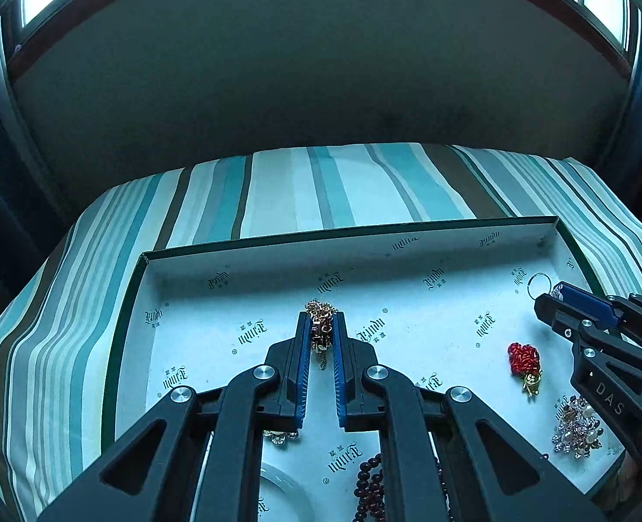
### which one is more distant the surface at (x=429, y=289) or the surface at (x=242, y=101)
the surface at (x=242, y=101)

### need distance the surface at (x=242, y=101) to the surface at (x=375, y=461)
about 558 mm

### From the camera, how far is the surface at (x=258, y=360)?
about 145 mm

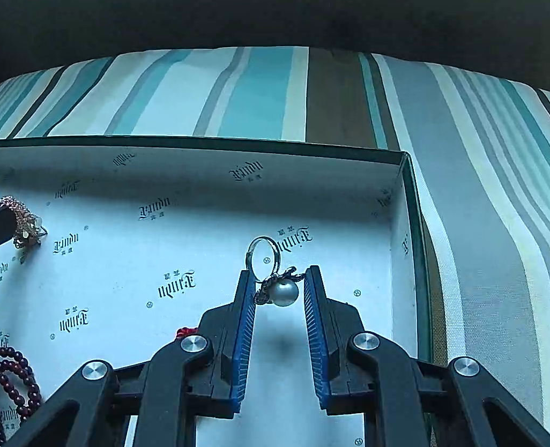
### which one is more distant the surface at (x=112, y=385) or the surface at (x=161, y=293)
the surface at (x=161, y=293)

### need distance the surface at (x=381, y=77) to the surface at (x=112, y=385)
about 296 mm

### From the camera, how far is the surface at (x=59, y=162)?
about 176 mm

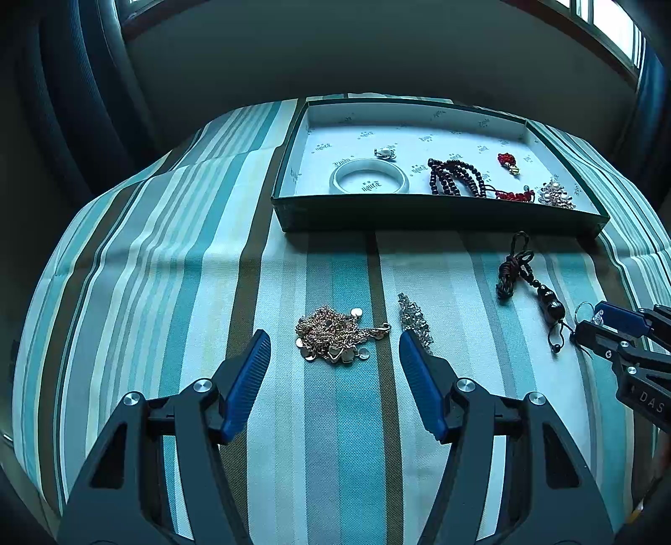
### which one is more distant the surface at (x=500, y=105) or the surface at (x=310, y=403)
the surface at (x=500, y=105)

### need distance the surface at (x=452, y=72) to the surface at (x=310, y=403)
about 835 mm

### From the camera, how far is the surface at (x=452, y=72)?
about 518 mm

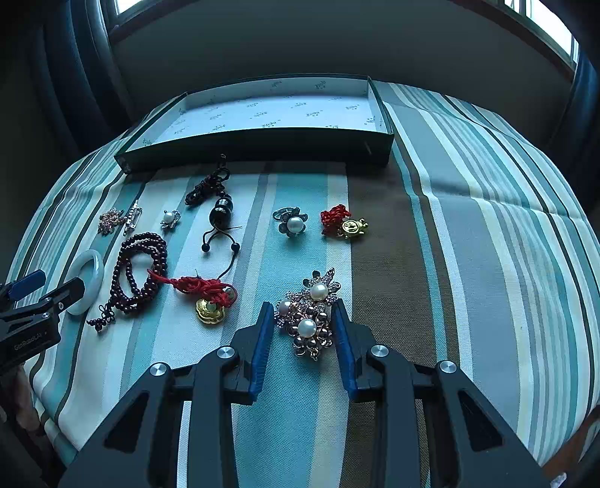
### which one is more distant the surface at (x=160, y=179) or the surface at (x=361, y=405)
the surface at (x=160, y=179)

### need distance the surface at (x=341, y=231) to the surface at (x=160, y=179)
about 207 mm

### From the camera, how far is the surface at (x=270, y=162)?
about 205 mm

